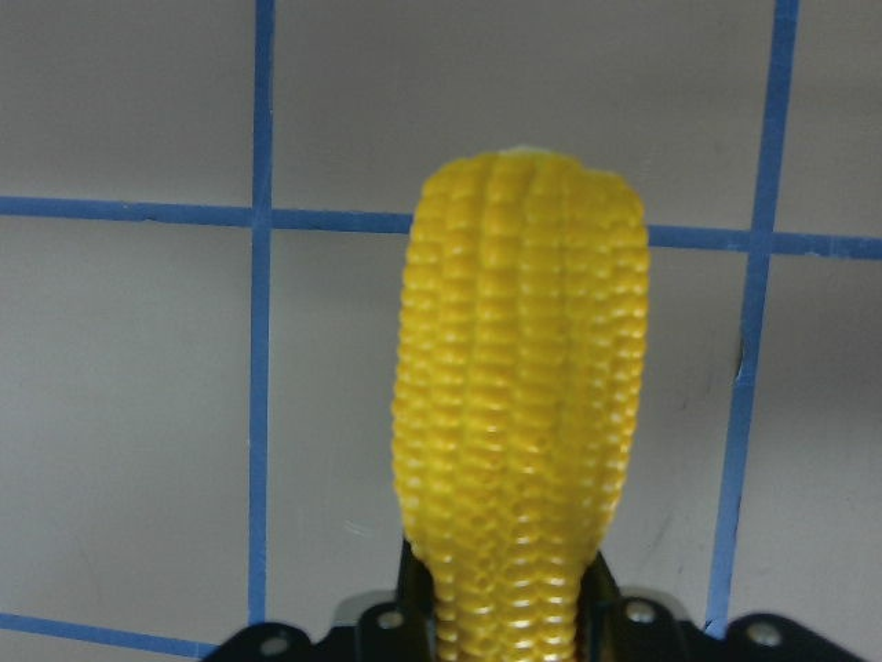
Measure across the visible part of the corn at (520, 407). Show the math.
Real span ≈ 4.8 cm
Opposite edges: (395, 398), (635, 417)
Span in the image = √((635 − 395)² + (417 − 398)²) = 241 px
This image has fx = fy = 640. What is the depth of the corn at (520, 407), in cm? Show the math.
Depth = focal length × real span ÷ span in the image = 640 × 4.8 ÷ 241 = 12.7 cm
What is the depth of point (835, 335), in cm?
29.2
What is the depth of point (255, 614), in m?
0.347
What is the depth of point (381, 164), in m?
0.308
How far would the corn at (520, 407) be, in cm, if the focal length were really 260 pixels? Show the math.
Depth = focal length × real span ÷ span in the image = 260 × 4.8 ÷ 241 = 5.2 cm
